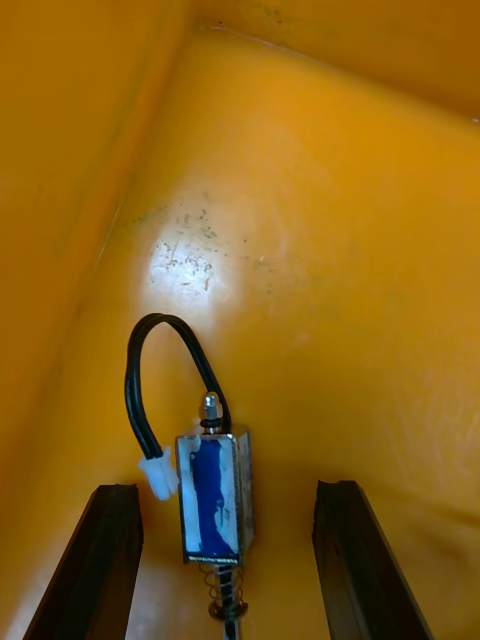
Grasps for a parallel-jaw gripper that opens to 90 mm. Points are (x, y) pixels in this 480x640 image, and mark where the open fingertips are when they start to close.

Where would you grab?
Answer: [[112, 400], [209, 376]]

